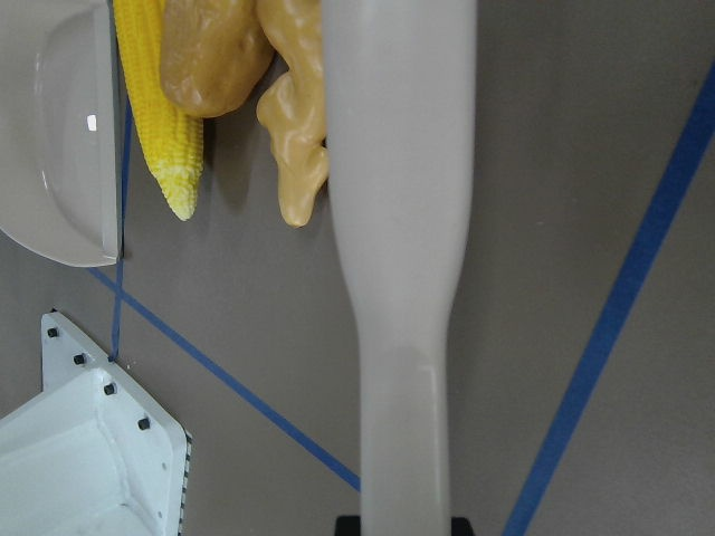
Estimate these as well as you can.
**Question:** Can you tell how far the spot at (75,147) is from the camera in cm?
**Answer:** About 48.1 cm.

**Question:** nearer the camera? the spot at (146,242) or the spot at (571,187)
**Answer:** The spot at (571,187).

**Question:** Estimate the camera's range to the spot at (120,273). I need it in cm.
**Answer:** About 48.0 cm.

**Question:** I'm trying to tell which is farther from the camera, the spot at (356,288) or the spot at (553,354).
**Answer:** The spot at (553,354).

**Question:** Need depth of the spot at (619,381) from the camera. I need it in cm.
**Answer:** About 22.5 cm.

**Question:** how far apart the spot at (120,273) and the spot at (75,147)
I need it in cm.
**Answer:** About 12.4 cm.

